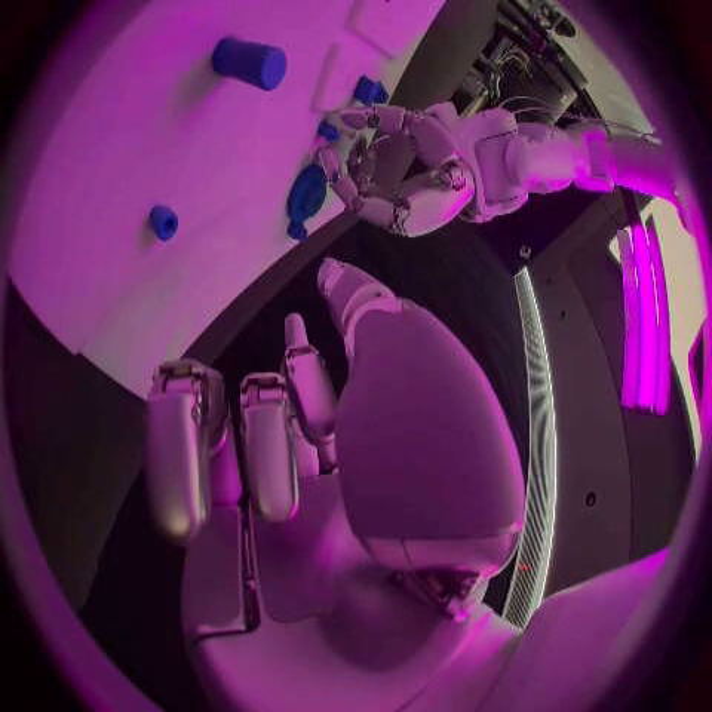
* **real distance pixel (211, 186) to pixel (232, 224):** 4.3 cm
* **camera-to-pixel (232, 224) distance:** 14.1 cm
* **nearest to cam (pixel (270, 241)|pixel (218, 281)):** pixel (218, 281)
